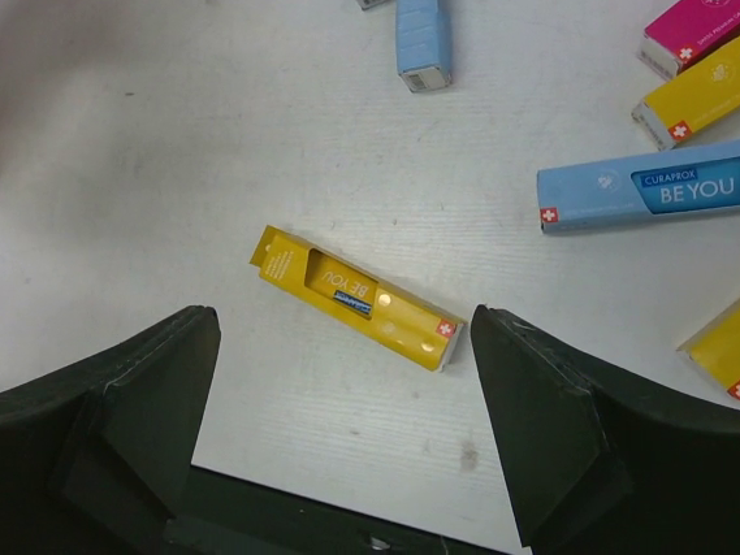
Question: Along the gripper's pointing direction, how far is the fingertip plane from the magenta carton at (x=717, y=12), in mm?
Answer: approx. 224 millimeters

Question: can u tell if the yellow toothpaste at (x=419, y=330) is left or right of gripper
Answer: right

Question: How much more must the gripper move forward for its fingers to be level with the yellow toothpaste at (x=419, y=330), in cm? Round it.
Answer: approx. 10 centimeters

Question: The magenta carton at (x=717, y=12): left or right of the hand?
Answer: right

